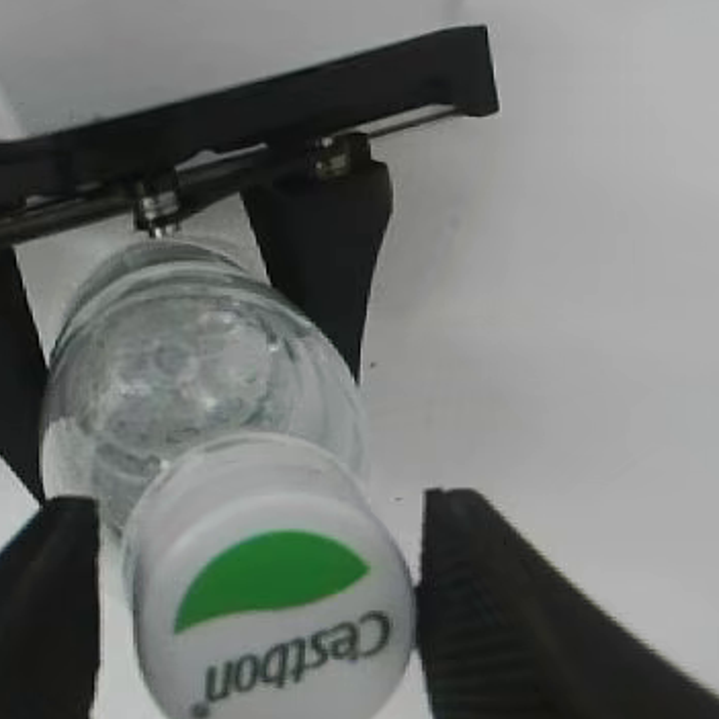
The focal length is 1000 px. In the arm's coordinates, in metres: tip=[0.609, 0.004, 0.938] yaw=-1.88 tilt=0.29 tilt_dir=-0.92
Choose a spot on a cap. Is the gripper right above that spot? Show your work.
Cap: at (267, 605)
Going straight down, the gripper lands at: (267, 570)
Error right in the image ≈ -0.003 m
Error up in the image ≈ 0.003 m
Image right, in the arm's axes = (cos(yaw), sin(yaw)) = (cos(-1.88), sin(-1.88)) = (-0.304, -0.953)
Image up, in the arm's axes = (-sin(yaw), cos(yaw)) = (0.953, -0.304)
Move = error right × image right + error up × image up = -0.003 × (-0.304, -0.953) + 0.003 × (0.953, -0.304) = (0.004, 0.002) m
Goal = tip + move = (0.609, 0.004) + (0.004, 0.002) = (0.613, 0.006) m
Length of the move = √(0.004² + 0.002²) = 0.004 m
Lined up (within 0.02 m)? 0.004 < 0.02, so yes
